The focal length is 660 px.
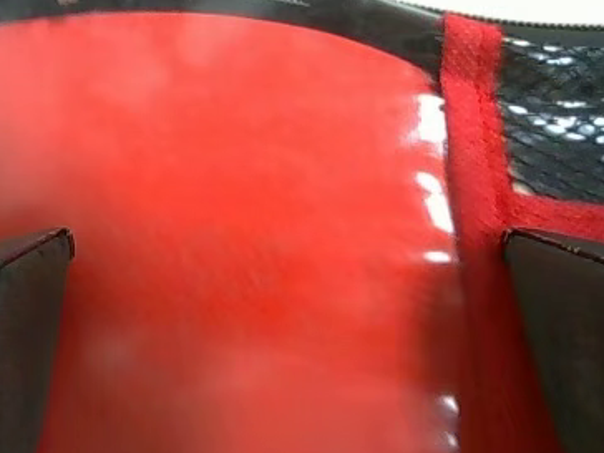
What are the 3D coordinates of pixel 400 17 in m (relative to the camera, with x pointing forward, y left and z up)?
(0.122, -0.018, 0.039)

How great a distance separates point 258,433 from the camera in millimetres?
96

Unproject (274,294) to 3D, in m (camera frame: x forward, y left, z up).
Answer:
(0.106, 0.005, -0.011)

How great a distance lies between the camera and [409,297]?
0.107 meters

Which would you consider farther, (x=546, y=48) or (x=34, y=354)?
(x=546, y=48)

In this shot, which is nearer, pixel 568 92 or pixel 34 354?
pixel 34 354

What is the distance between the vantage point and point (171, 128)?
0.115 meters

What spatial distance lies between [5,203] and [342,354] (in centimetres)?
5.9

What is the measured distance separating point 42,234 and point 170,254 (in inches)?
0.90

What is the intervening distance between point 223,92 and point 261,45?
1.2cm

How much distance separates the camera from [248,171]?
0.114 m

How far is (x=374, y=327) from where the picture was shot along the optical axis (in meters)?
0.105

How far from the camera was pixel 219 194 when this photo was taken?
111mm

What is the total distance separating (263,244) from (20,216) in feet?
0.131

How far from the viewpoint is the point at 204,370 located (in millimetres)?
100

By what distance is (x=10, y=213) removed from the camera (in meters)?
0.103

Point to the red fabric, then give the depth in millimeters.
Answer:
[236, 176], 113 millimeters
